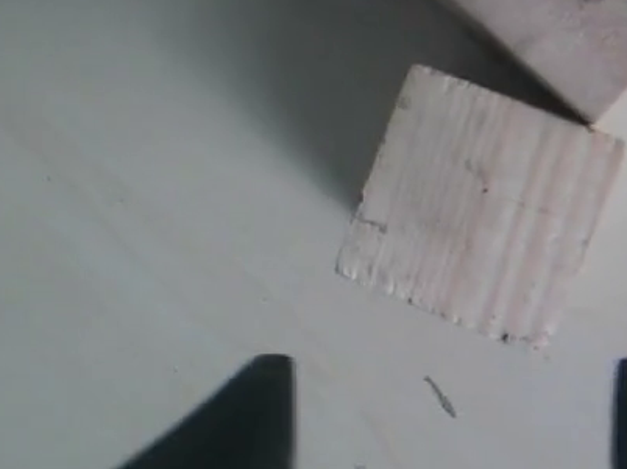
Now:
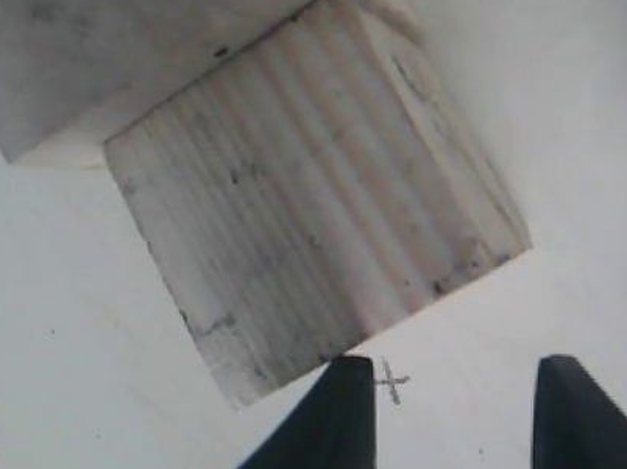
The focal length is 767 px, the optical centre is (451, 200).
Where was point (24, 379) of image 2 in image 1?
[460, 338]
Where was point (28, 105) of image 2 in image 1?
[585, 40]
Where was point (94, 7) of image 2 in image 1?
out of view
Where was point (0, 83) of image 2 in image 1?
[554, 33]
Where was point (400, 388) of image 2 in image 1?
out of view
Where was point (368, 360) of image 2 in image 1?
on the gripper
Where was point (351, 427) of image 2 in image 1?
on the gripper
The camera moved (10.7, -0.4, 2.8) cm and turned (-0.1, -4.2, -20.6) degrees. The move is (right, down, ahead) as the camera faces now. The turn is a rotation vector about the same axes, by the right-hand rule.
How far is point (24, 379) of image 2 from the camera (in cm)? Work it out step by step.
Match in image 1: (460, 338)
Lens distortion: small
Corrected for the turn = (460, 338) rotated by (0.1, 4.2, 20.6) degrees = (466, 341)
Parallax in x = 466 − 24 = 442 px
Pixels from centre = 466 − 451 = 15 px
Depth = (focal length × move right − pixels from centre × move ahead) ÷ parallax = (767 × 10.7 − 15 × 2.8) ÷ 442 = (8206.9 − 42) ÷ 442 = 8164.9 ÷ 442 = 18.5 cm
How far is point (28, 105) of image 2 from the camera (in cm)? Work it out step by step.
Match in image 1: (585, 40)
Lens distortion: small
Corrected for the turn = (585, 40) rotated by (0.1, 4.2, 20.6) degrees = (692, 104)
Parallax in x = 692 − 28 = 664 px
Pixels from centre = 692 − 451 = 241 px
Depth = (focal length × move right − pixels from centre × move ahead) ÷ parallax = (767 × 10.7 − 241 × 2.8) ÷ 664 = (8206.9 − 674.8) ÷ 664 = 7532.1 ÷ 664 = 11.3 cm
